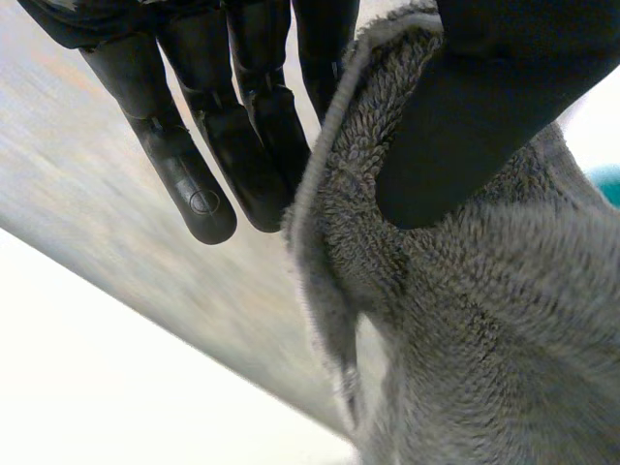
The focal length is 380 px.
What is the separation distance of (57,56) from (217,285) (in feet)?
1.20

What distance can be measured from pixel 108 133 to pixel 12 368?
0.972ft

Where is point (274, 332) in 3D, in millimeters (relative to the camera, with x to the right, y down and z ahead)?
(-48, 128, 501)

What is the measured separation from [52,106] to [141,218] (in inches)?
7.41

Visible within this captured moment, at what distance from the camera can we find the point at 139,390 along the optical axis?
412 millimetres

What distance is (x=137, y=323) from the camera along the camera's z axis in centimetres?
46.6

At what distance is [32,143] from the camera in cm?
49.7

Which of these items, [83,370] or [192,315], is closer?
[83,370]

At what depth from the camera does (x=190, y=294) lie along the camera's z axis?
1.644 feet

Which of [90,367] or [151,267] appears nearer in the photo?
[90,367]

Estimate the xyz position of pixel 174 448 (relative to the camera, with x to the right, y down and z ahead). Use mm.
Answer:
(-145, 226, 401)

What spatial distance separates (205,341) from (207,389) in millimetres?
88

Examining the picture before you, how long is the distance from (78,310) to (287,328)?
249 millimetres

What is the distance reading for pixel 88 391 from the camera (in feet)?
1.33

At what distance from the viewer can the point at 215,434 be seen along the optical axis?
410 millimetres

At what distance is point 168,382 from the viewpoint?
0.42 meters

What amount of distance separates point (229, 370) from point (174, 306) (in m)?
0.11

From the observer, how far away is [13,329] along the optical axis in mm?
415

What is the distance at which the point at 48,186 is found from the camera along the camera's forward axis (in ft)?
1.63

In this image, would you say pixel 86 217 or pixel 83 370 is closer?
pixel 83 370

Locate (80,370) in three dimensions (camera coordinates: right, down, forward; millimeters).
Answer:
(-251, 147, 411)
